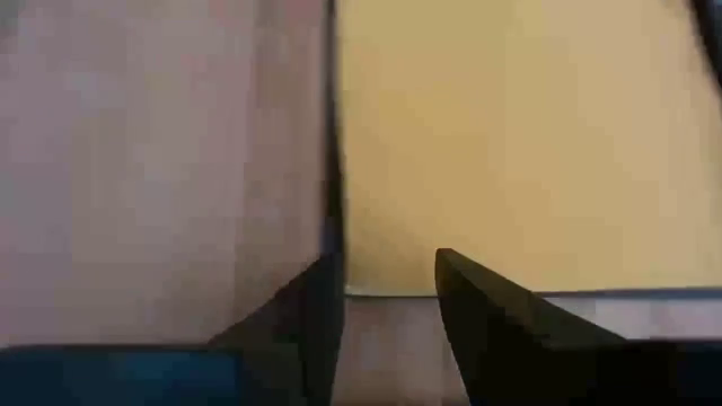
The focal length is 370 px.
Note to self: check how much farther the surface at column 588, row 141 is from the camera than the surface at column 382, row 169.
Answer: By about 4.3 cm.
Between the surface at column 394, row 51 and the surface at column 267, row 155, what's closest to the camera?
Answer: The surface at column 267, row 155 sits closer.
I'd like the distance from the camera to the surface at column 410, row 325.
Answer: Roughly 12.1 cm from the viewpoint.
